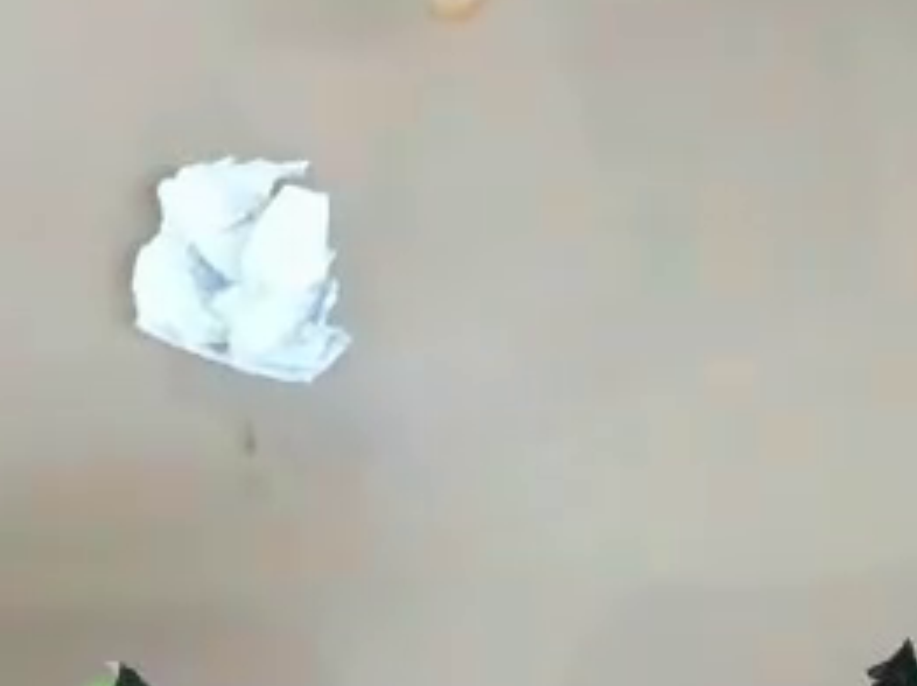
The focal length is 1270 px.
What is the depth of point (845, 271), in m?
0.40
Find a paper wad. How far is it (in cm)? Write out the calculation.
Location: (239, 271)
Opposite edges: (239, 159), (239, 369)
Apparent span = 369 − 159 = 210 px
Real span ≈ 5.5 cm
Depth = focal length × real span ÷ apparent span = 1270 × 5.5 ÷ 210 = 33.3 cm
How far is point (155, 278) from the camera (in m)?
0.32
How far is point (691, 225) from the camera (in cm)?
38.0
